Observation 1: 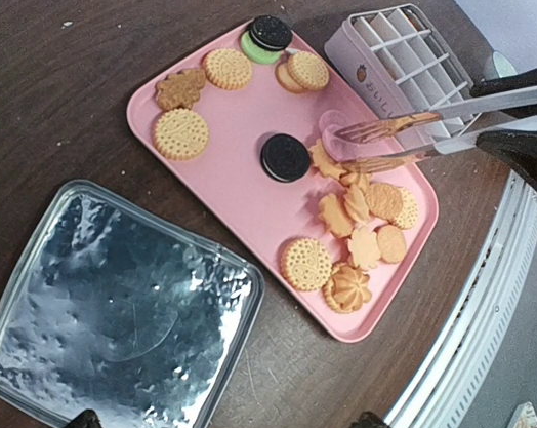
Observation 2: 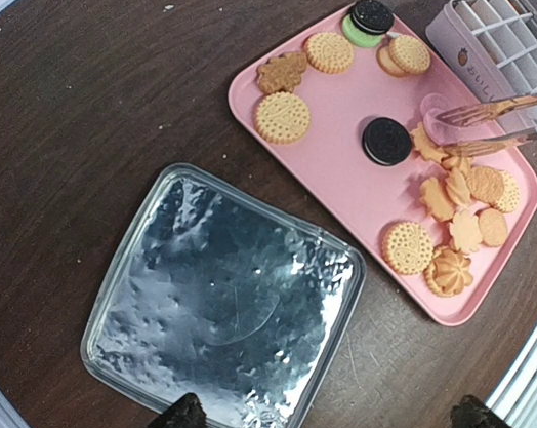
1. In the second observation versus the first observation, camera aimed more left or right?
left
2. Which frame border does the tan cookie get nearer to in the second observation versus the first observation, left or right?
right
